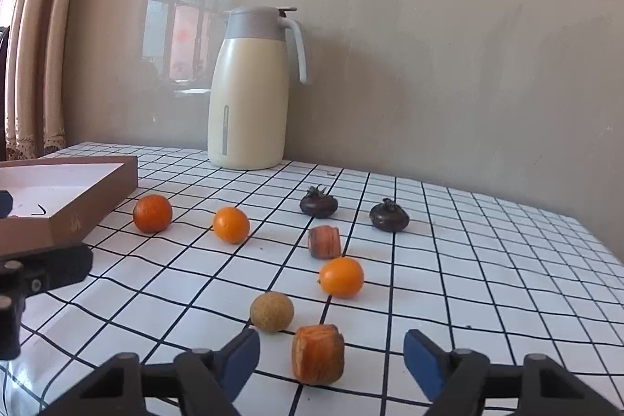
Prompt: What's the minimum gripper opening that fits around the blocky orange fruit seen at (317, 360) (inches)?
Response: Something like 1.1 inches.

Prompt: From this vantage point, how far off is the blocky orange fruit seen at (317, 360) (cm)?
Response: That's 16.8 centimetres.

